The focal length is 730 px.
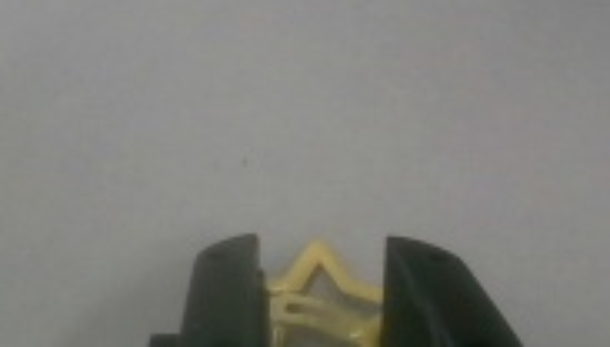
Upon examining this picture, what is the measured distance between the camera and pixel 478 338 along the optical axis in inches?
3.02

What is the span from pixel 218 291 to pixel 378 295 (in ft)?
0.078

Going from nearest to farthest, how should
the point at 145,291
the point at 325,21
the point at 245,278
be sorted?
the point at 245,278, the point at 145,291, the point at 325,21

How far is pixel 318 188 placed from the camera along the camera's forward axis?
13.3 centimetres

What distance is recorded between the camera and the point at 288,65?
5.88 inches

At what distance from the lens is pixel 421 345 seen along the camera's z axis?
80 millimetres

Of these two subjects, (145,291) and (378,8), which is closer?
(145,291)

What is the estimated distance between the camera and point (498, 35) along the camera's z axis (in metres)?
0.168

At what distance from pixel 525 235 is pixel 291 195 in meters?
0.044

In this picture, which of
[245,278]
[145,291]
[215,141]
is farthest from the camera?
[215,141]

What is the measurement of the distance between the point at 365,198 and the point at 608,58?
0.075m

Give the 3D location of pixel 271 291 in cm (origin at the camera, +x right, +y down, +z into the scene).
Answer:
(-0.5, 1.6, 9.7)

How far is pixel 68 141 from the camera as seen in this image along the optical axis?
0.418 ft

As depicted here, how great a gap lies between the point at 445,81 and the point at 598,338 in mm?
60

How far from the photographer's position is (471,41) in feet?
0.541

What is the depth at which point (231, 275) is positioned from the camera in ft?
0.300

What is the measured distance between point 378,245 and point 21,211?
6.1 cm

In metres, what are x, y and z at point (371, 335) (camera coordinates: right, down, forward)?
(0.009, 0.022, 0.096)

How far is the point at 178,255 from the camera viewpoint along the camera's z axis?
119mm

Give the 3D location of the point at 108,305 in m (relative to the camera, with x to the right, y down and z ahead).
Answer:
(-0.031, 0.021, 0.111)

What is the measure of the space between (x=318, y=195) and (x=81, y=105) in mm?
47

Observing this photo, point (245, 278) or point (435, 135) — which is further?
point (435, 135)
